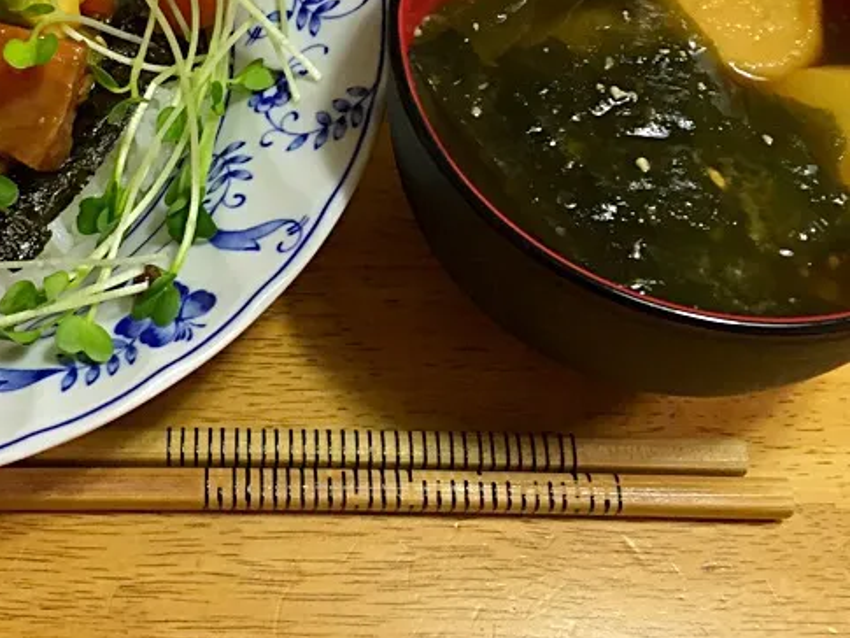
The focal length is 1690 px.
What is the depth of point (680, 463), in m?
0.387
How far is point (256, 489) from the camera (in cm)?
38.1
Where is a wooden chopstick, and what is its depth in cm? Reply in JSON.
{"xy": [419, 453], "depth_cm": 38.5}
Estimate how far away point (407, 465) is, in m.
0.384
